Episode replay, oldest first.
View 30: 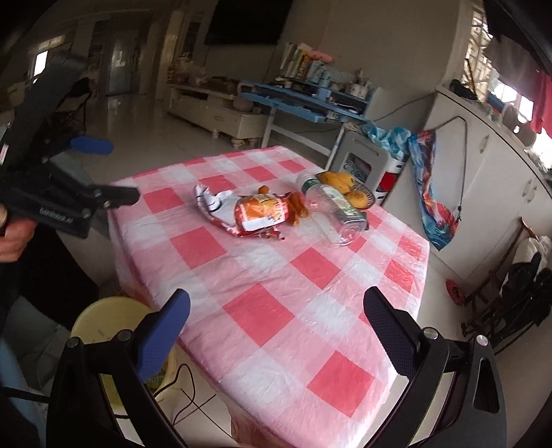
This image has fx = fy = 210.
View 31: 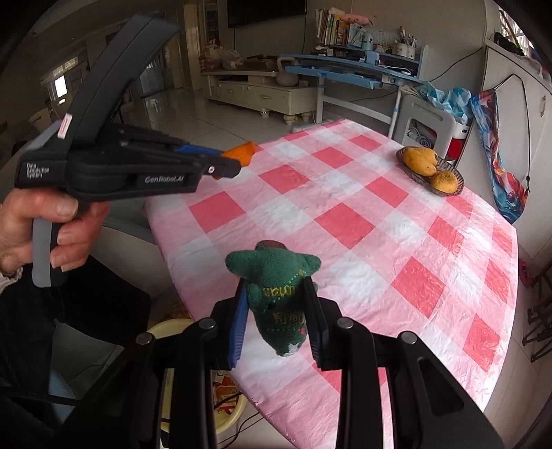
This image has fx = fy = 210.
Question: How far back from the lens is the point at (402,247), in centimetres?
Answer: The camera is 21.9 cm from the point at (402,247).

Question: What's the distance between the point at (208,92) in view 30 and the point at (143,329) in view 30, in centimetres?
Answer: Around 215.3 cm, point to point.

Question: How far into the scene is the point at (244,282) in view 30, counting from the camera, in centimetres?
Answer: Close to 23.9 cm.

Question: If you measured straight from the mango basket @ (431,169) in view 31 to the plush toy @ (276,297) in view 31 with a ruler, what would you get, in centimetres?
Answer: My estimate is 36.2 cm.

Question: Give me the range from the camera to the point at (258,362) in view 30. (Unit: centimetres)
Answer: Maybe 17.0 cm.

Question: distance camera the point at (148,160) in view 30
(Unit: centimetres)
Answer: Roughly 124.3 cm.

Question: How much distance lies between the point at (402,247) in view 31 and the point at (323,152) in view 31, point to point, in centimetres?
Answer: About 22.2 cm, straight-line.

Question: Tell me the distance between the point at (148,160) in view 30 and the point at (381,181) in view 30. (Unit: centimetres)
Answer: Roughly 153.4 cm.

